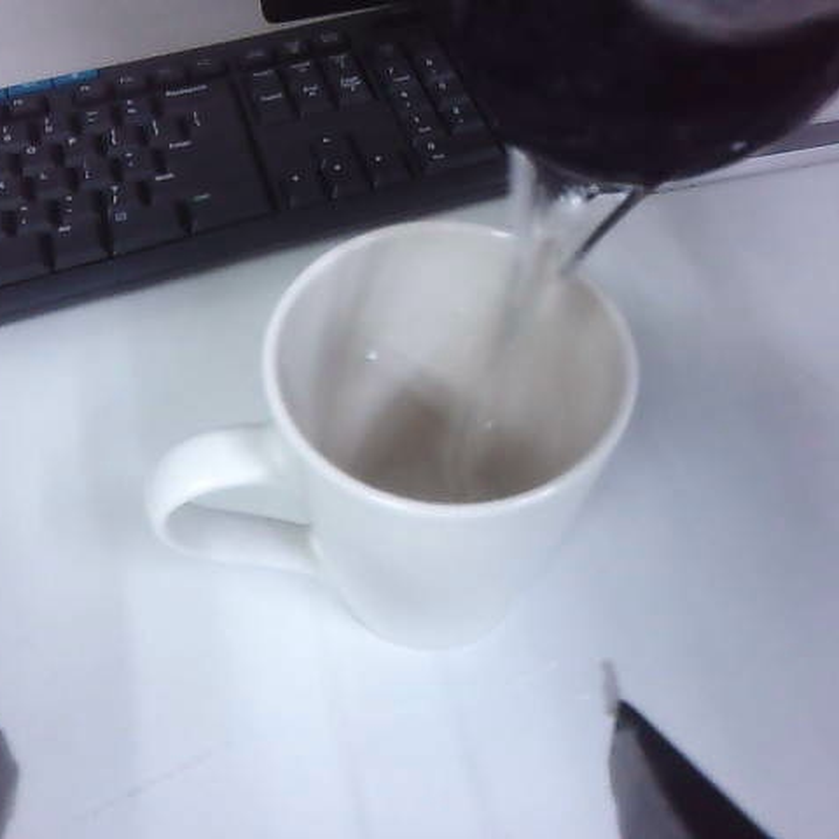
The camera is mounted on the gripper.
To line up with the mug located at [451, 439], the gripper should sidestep right.
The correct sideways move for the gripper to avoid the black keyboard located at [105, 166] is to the right.
